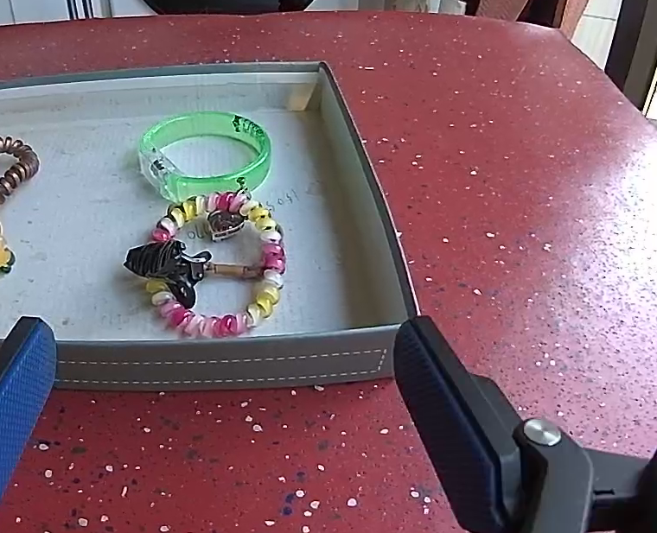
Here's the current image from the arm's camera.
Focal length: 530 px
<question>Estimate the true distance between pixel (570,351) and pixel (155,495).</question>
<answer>approx. 18.5 centimeters</answer>
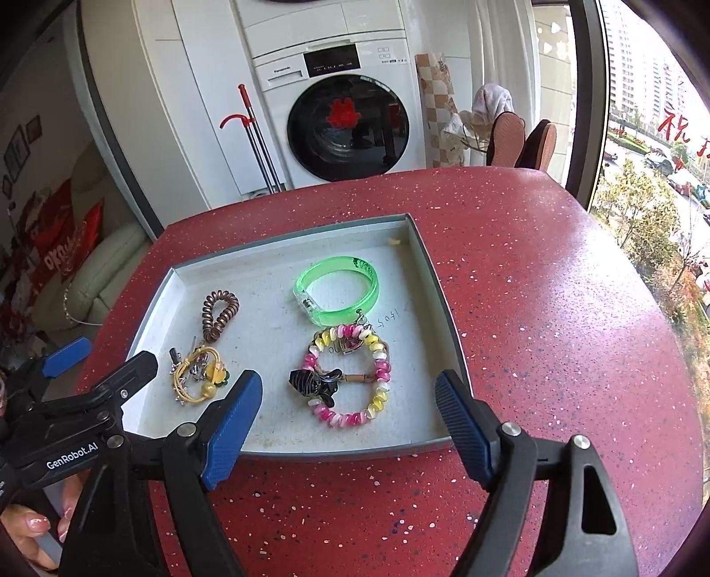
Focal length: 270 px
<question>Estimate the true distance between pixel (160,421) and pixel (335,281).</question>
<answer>approx. 21.5 centimeters</answer>
